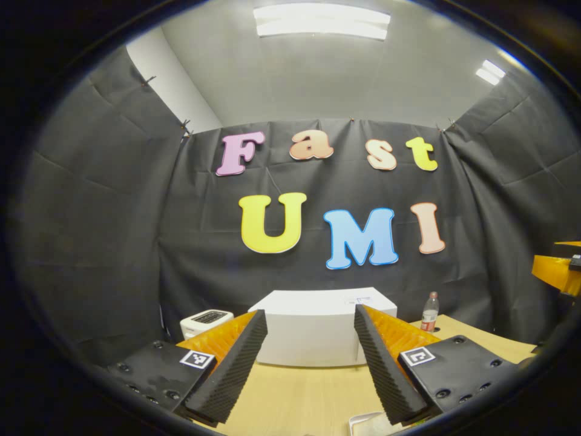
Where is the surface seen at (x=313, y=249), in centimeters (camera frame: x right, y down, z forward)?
(11.5, 17.6, 94.4)

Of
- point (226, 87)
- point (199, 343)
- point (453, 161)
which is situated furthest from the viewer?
point (226, 87)

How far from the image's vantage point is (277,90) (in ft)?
7.102

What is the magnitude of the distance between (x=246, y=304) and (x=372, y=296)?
626 mm

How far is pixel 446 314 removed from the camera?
686 mm

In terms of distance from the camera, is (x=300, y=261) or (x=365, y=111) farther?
(x=365, y=111)

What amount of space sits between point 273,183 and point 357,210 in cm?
50.4

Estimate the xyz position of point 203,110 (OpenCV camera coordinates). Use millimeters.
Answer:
(-1324, -1799, 2246)

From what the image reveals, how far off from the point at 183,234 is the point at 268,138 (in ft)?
2.926

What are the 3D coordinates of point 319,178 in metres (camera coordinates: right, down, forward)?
(0.165, -0.254, 1.076)

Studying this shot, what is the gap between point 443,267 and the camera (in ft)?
2.625

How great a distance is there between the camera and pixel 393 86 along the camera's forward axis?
1.695m

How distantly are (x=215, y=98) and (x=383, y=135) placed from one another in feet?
8.408

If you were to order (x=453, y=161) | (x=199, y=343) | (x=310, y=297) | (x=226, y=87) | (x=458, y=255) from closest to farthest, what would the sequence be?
(x=199, y=343) → (x=310, y=297) → (x=458, y=255) → (x=453, y=161) → (x=226, y=87)

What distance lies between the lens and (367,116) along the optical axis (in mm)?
2396

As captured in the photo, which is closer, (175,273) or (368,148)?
(175,273)

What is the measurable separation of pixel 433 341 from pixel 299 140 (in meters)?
1.307

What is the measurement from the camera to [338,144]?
1.148 metres

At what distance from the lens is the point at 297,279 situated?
2.971ft

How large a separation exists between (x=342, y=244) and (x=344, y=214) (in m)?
0.182

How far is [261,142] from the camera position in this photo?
1.214 meters

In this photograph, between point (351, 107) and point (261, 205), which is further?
point (351, 107)

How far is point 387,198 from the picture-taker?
3.234ft
